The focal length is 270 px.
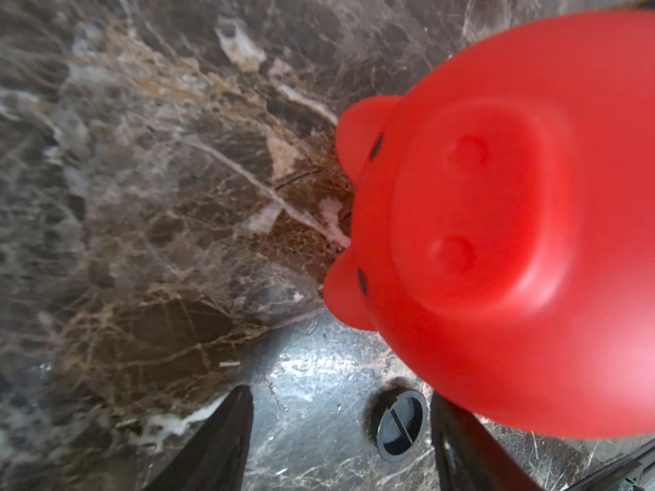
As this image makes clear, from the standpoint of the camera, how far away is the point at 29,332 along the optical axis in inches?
3.12

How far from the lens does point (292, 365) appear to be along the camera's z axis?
0.12 meters

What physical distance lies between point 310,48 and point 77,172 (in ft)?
0.29

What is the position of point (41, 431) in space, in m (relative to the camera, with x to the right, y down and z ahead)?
(-0.082, 0.050, 0.082)

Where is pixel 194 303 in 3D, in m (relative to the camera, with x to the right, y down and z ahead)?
(-0.046, 0.019, 0.098)

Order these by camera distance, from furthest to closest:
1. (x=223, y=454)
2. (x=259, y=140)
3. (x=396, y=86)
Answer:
(x=396, y=86), (x=259, y=140), (x=223, y=454)

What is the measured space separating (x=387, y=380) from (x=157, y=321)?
110 millimetres

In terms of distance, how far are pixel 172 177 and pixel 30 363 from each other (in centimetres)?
6.2

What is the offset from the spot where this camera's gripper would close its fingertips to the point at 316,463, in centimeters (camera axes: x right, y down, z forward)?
(-0.9, 4.4, 3.3)

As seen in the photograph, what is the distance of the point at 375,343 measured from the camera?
0.14 m

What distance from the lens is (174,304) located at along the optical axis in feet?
0.31

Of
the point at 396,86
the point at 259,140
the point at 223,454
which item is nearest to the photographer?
the point at 223,454

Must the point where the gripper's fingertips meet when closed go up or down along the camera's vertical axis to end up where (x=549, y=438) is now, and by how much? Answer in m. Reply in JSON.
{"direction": "down", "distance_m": 0.119}

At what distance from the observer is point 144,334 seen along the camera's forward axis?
0.301 feet

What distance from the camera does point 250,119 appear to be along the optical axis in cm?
10.0

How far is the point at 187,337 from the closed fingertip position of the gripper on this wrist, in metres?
0.06

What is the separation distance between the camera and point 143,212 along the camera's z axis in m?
0.09

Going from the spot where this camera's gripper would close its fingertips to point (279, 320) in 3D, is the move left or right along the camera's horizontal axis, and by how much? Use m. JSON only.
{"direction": "left", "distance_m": 0.024}

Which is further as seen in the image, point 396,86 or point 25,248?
point 396,86

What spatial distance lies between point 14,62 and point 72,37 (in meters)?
0.01

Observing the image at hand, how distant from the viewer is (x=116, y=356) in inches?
3.49

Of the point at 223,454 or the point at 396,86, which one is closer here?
the point at 223,454

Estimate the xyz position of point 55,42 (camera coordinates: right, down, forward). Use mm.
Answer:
(-72, -51, 76)

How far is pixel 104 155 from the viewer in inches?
3.27

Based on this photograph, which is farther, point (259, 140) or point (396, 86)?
point (396, 86)

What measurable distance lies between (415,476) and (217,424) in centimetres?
14.6

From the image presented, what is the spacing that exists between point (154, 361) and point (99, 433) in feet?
0.08
